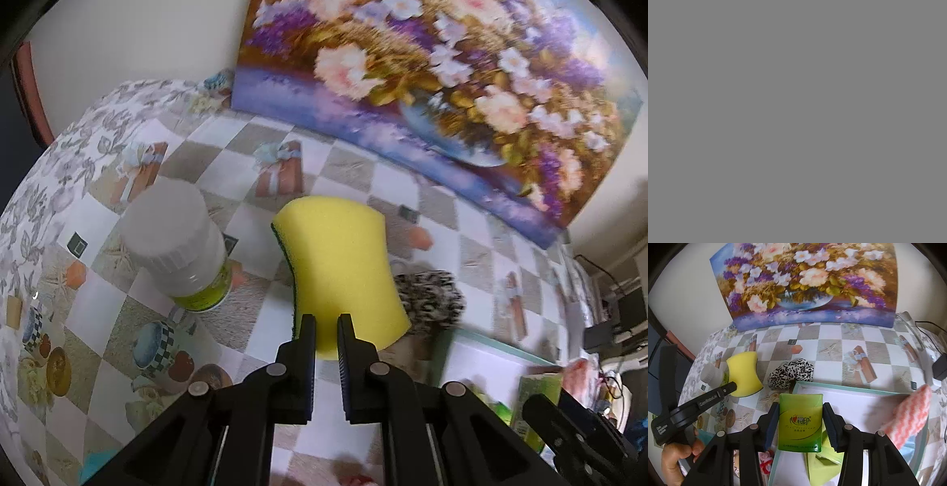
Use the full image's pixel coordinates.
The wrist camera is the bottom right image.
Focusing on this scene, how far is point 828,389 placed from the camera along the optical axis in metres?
0.215

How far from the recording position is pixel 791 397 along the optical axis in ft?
0.381

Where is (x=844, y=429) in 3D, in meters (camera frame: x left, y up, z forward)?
(-0.032, -0.040, 0.072)

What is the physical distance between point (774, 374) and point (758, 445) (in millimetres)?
195

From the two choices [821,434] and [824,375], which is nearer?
[821,434]

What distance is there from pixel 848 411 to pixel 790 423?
5.18 inches

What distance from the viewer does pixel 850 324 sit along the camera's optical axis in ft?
0.963

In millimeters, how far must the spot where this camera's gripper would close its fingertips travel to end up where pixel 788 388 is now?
115

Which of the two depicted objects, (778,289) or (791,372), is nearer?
(791,372)

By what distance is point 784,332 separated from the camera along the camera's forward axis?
338 mm

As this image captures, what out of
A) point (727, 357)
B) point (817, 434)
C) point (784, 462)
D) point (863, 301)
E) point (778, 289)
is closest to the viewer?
point (817, 434)

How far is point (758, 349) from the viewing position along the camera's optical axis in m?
0.336

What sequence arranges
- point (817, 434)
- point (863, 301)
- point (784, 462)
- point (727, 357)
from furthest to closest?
point (727, 357) > point (863, 301) > point (784, 462) > point (817, 434)

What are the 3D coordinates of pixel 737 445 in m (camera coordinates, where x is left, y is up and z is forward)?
(0.044, -0.050, 0.061)

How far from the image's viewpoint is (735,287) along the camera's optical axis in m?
0.268

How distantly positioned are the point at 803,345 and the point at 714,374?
24.2 centimetres

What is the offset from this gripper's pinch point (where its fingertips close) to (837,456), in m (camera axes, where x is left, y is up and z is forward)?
(-0.056, -0.089, 0.006)

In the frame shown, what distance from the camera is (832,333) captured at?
29.0 cm

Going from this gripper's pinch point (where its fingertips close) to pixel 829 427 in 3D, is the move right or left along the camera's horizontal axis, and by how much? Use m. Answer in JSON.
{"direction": "right", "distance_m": 0.024}

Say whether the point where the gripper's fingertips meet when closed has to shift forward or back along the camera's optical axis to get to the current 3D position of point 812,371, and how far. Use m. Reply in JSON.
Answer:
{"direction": "forward", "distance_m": 0.108}

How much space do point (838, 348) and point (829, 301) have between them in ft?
0.461

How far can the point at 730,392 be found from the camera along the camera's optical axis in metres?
0.181

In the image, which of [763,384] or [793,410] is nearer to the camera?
[793,410]

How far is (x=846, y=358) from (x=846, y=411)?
0.389 ft

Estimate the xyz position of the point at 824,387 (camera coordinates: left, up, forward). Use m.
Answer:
(-0.046, -0.023, 0.207)

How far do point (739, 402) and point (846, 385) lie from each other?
0.260 metres

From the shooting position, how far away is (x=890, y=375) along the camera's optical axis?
0.195 metres
